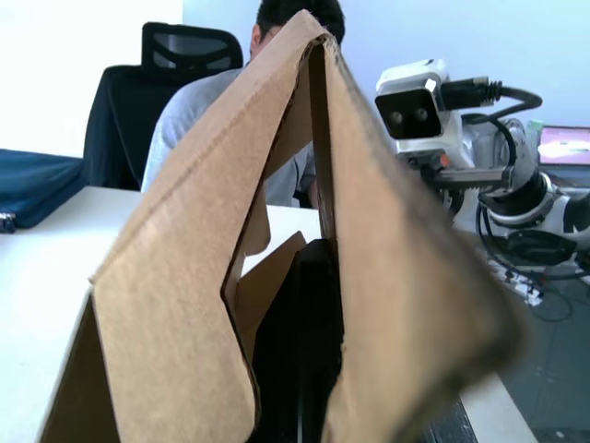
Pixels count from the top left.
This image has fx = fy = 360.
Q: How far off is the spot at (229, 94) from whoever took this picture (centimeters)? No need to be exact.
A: Approx. 7 cm.
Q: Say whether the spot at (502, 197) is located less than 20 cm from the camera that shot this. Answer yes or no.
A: No.
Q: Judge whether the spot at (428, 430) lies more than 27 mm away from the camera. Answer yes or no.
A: Yes.
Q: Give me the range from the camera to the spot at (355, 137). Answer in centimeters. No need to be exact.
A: Approx. 6 cm.
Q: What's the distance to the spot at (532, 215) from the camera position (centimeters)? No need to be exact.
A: Approx. 35 cm.
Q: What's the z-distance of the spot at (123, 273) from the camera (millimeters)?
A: Approx. 63 mm.
